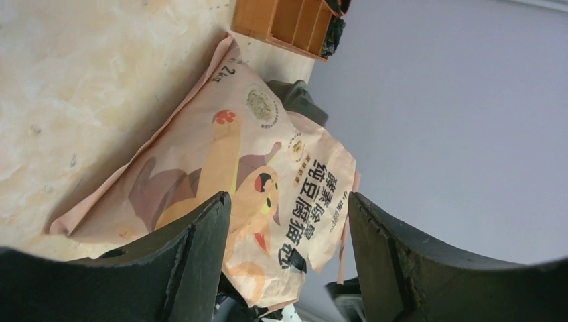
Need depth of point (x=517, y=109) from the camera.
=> Approximately 68.2 cm
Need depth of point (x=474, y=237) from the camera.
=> Approximately 76.4 cm
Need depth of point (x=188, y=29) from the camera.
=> Approximately 28.1 cm
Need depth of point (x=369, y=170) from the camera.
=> Approximately 82.4 cm
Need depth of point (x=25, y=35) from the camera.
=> Approximately 16.3 cm
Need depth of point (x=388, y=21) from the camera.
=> Approximately 73.6 cm
